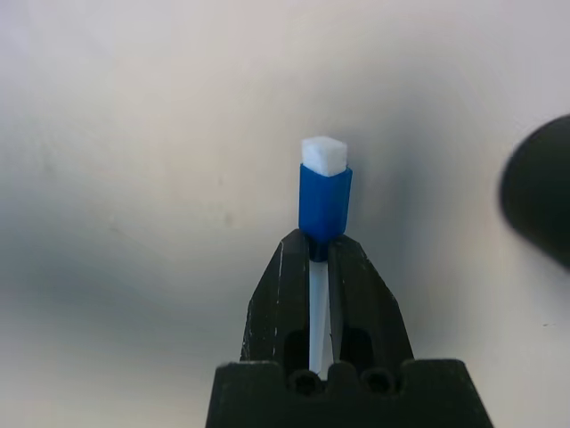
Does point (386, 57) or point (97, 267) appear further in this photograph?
point (97, 267)

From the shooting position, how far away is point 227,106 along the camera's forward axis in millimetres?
134

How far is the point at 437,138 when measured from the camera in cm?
14.3

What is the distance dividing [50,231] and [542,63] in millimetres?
211

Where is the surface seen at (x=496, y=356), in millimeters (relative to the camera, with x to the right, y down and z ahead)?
(118, 80, 191)

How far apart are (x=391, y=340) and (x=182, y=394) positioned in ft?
0.505

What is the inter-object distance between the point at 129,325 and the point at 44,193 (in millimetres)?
72

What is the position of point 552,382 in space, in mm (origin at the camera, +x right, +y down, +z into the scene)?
(156, 100, 202)

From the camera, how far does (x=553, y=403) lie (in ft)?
0.684

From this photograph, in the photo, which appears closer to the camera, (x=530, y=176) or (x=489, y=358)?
(x=530, y=176)

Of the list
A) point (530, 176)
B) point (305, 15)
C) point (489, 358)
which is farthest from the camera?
point (489, 358)

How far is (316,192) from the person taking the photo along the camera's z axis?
11.4 centimetres

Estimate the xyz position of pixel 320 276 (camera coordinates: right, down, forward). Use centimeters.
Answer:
(1.4, 2.5, 13.3)

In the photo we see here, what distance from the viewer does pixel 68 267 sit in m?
0.156

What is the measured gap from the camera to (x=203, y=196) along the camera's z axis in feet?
0.483

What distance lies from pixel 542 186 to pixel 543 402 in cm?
14.5

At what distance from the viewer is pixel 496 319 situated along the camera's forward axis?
0.182m

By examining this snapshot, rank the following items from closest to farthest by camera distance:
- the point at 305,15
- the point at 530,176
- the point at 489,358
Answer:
1. the point at 305,15
2. the point at 530,176
3. the point at 489,358

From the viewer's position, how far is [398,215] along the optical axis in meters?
0.156

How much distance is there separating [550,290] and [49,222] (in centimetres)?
24.0

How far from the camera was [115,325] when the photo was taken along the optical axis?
0.169m

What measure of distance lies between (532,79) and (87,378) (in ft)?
0.814

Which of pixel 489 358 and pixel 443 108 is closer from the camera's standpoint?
pixel 443 108
